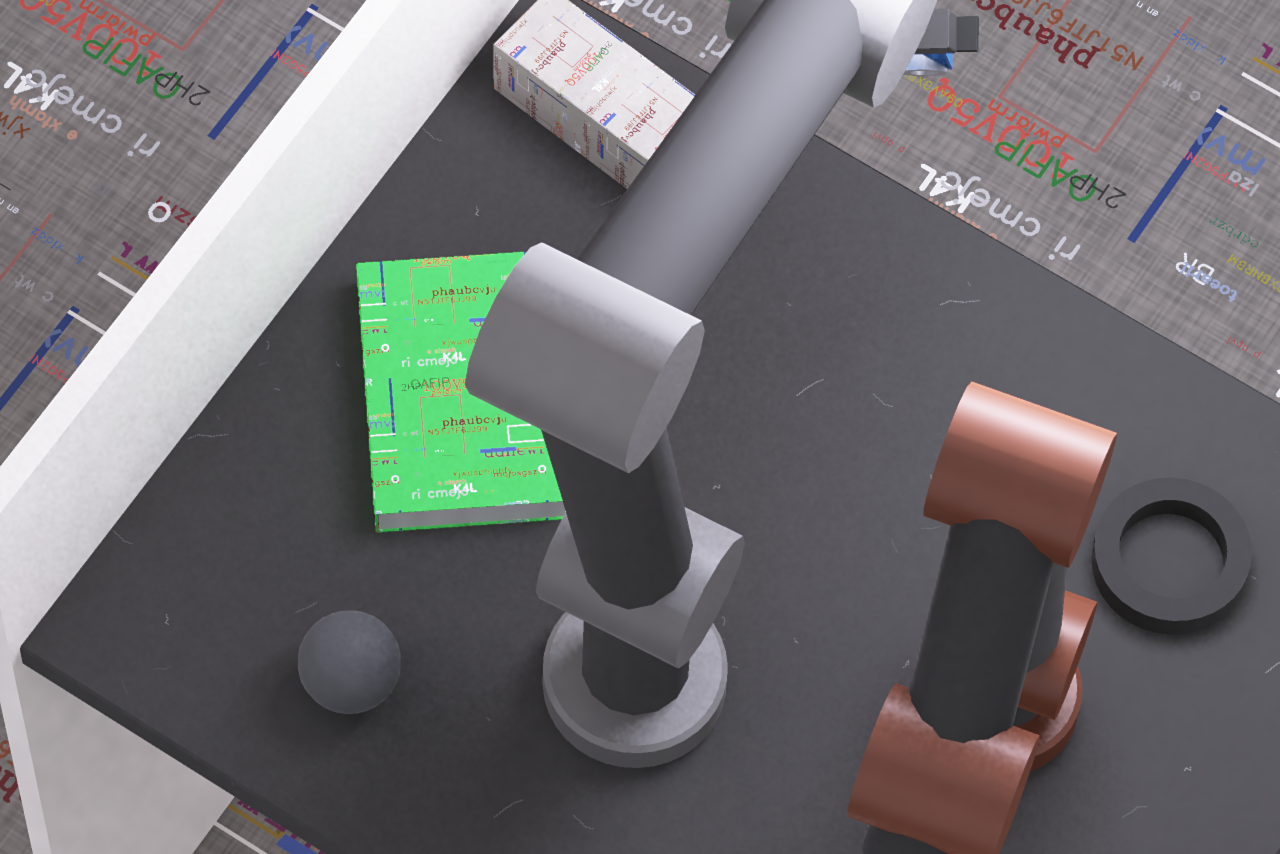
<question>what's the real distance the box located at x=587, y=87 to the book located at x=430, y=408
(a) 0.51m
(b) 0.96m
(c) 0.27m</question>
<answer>(c)</answer>
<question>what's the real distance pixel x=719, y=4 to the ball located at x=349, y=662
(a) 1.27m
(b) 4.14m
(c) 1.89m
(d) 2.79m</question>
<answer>(a)</answer>
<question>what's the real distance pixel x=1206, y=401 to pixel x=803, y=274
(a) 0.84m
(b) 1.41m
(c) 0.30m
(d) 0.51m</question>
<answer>(c)</answer>
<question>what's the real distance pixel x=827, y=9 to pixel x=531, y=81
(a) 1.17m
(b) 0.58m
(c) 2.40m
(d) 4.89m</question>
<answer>(b)</answer>
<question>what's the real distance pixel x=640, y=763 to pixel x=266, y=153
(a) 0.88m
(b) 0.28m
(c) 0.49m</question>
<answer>(c)</answer>
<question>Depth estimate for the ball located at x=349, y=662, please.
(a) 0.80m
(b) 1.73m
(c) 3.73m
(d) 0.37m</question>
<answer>(c)</answer>
